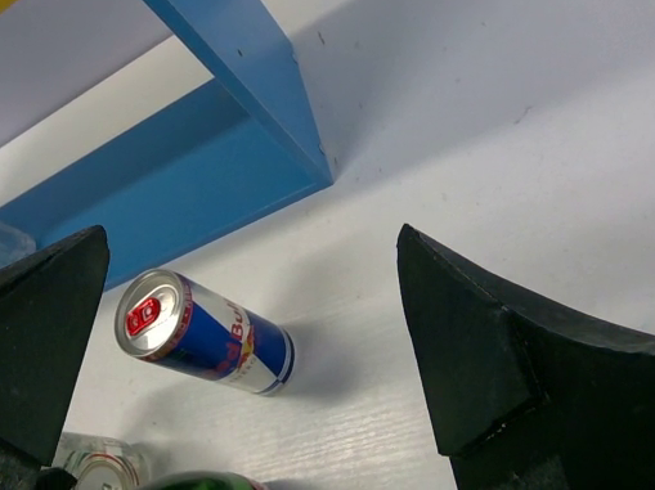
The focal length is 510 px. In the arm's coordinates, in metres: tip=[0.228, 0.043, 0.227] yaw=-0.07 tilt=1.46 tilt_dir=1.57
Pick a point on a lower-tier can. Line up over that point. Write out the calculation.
Lower-tier can: at (178, 326)
Spot straight below the gripper: (452, 378)
Offset right in the image: about -0.109 m
Offset up in the image: about 0.015 m
Image right, in the arm's axes = (cos(yaw), sin(yaw)) = (cos(-0.07), sin(-0.07)) = (0.998, -0.070)
Image up, in the arm's axes = (-sin(yaw), cos(yaw)) = (0.070, 0.998)
Move = offset right * image right + offset up * image up = -0.109 * (0.998, -0.070) + 0.015 * (0.070, 0.998) = (-0.108, 0.023) m
Goal = tip + move = (0.228, 0.043) + (-0.108, 0.023) = (0.120, 0.066) m
Distance to move = sqrt((-0.108)^2 + 0.023^2) = 0.110 m
Already lined up (within 0.02 m)? 0.110 >= 0.02, so no
